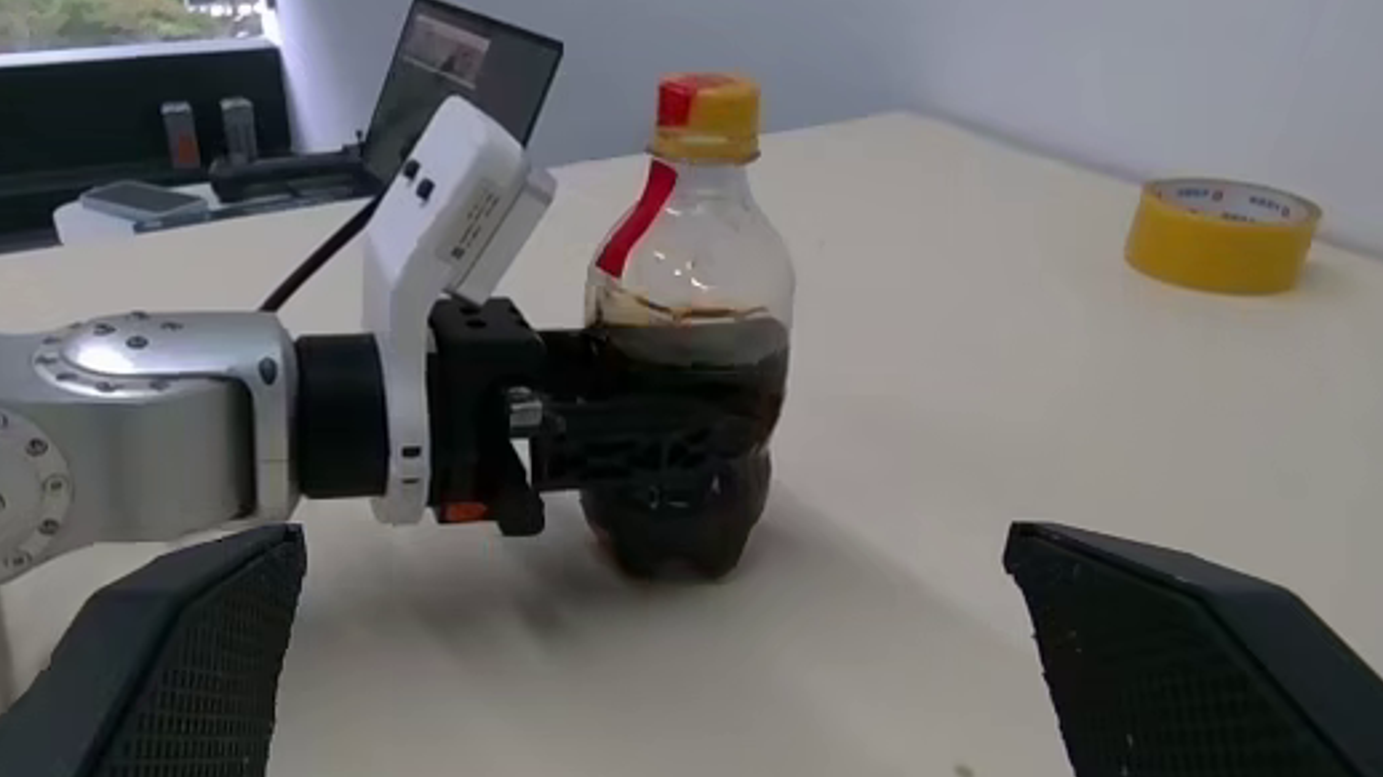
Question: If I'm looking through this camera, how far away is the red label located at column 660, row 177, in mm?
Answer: 322 millimetres

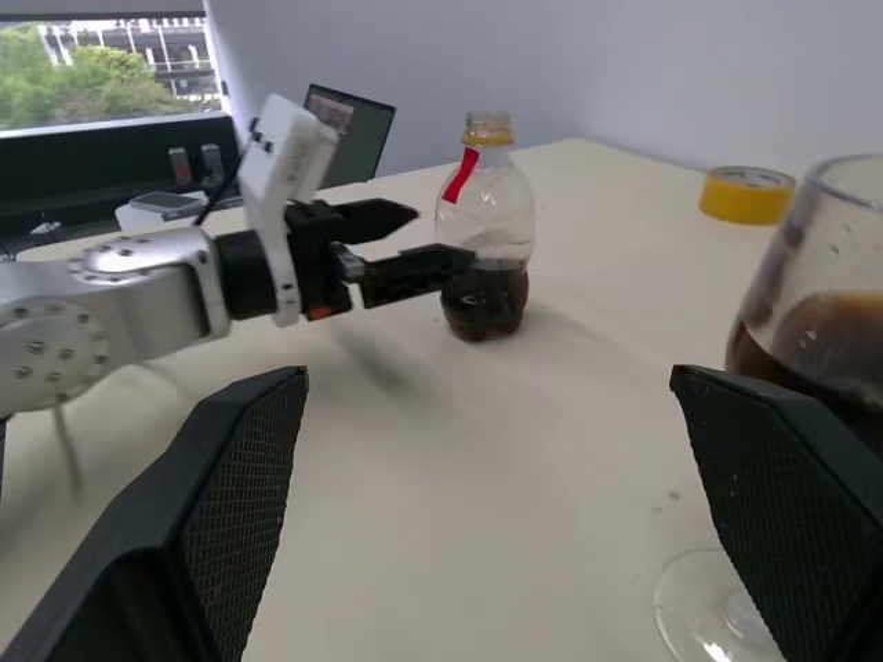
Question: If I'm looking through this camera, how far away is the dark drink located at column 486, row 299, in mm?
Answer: 392 millimetres

